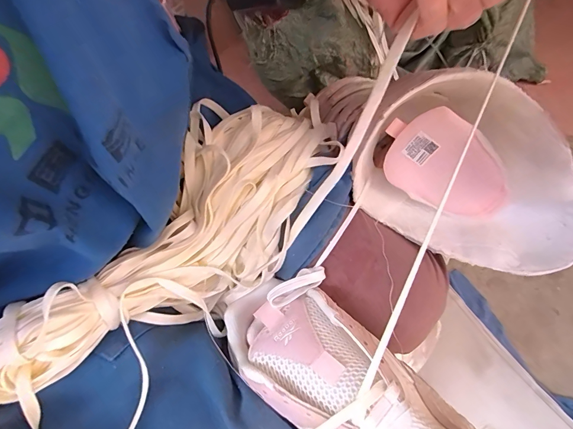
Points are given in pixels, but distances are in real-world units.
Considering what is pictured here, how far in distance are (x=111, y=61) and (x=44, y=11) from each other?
4.0 cm

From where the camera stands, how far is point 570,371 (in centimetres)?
59.0

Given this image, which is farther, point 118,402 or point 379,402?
point 118,402

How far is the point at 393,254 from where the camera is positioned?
302mm

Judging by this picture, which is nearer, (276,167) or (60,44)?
(60,44)

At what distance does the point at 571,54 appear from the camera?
1042 millimetres

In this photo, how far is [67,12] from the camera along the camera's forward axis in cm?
16.3

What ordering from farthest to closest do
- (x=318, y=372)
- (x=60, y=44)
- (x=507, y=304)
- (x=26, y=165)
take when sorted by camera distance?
(x=507, y=304) → (x=318, y=372) → (x=26, y=165) → (x=60, y=44)

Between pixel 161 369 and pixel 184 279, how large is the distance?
2.74 inches

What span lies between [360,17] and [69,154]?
57.7 centimetres

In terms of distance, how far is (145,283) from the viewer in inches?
10.74

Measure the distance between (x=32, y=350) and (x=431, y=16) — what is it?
325mm

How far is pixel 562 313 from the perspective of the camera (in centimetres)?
62.7

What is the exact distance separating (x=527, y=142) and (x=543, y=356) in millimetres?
532

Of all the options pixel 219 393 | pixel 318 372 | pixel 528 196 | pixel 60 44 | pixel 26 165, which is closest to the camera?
pixel 60 44

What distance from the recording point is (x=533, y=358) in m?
0.608

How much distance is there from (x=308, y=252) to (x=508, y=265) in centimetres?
16.6

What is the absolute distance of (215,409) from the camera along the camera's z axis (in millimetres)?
257

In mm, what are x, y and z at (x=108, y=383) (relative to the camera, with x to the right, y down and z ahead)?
(-130, 124, 263)

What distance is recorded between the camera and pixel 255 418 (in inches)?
9.91

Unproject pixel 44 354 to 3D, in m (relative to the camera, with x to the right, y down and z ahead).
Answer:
(-0.162, 0.095, 0.245)

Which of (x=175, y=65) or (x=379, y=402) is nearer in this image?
(x=379, y=402)

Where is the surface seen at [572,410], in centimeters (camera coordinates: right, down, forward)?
(48.2, 33.1, 55.8)
